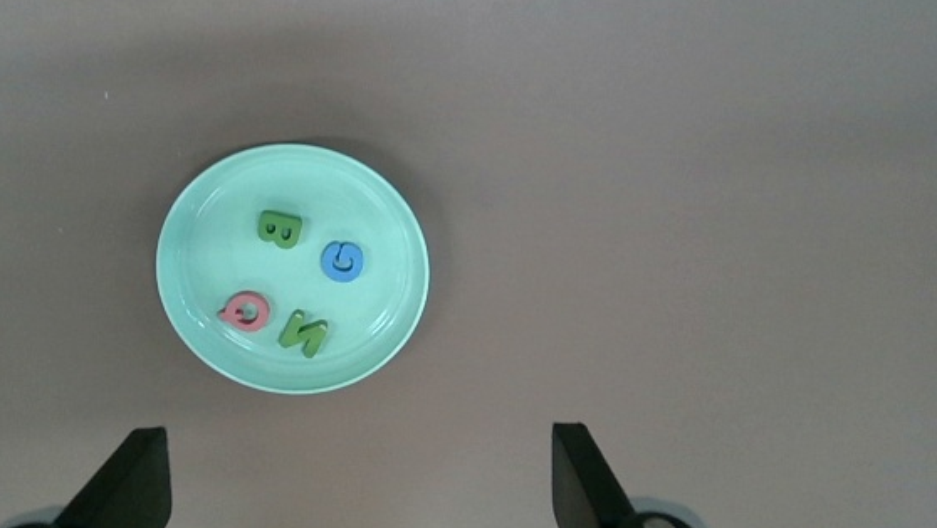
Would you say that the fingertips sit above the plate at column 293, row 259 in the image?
no
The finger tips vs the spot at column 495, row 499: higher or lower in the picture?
higher
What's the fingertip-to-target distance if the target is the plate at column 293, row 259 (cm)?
approx. 34 centimetres
